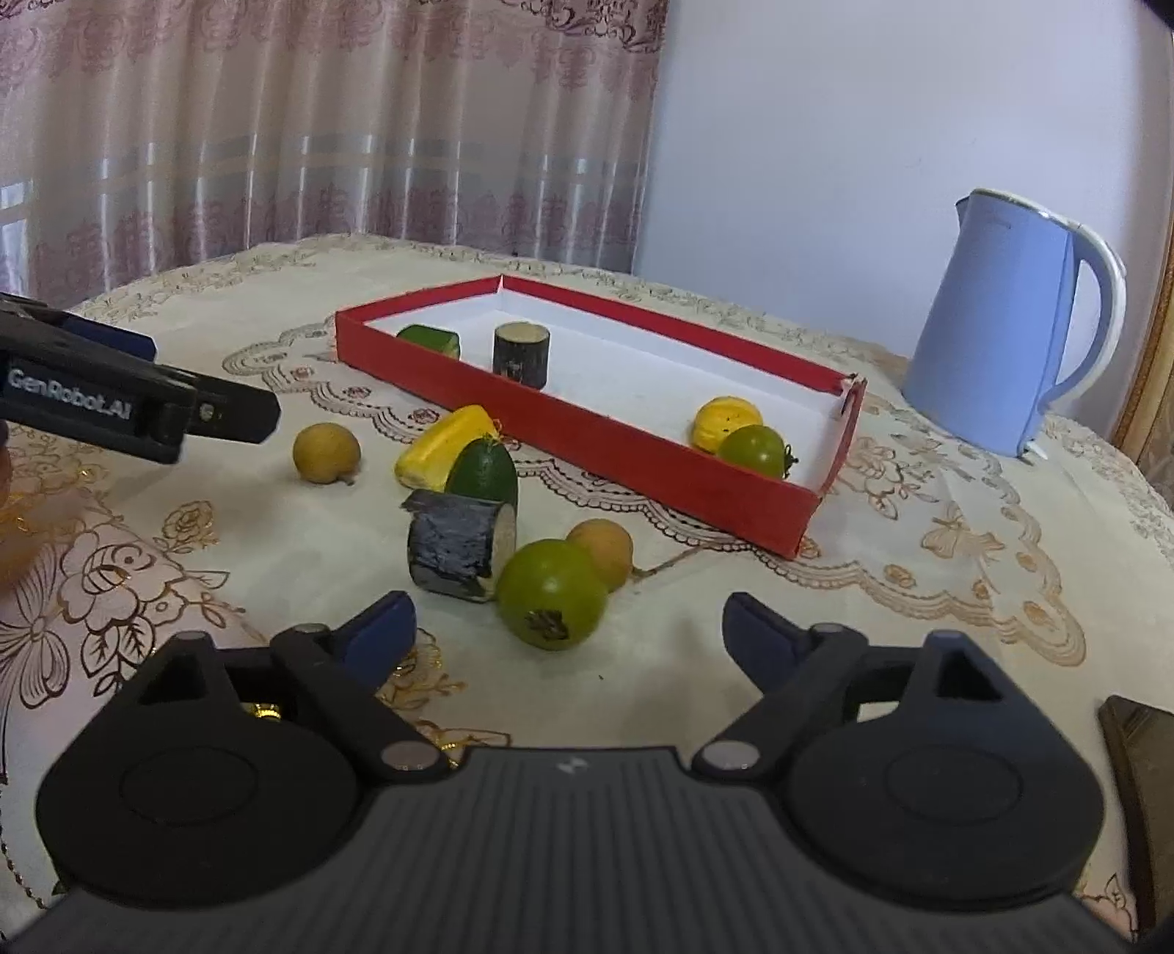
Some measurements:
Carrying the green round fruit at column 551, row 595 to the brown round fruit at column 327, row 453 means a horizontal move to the left in the frame.
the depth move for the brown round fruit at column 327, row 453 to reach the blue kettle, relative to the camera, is farther
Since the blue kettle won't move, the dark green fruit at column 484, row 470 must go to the right in the image to meet it.
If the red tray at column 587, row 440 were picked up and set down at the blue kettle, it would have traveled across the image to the right.
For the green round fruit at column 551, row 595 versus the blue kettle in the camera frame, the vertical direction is down.
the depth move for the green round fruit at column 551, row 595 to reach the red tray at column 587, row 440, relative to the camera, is farther
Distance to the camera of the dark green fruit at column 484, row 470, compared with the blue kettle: closer.
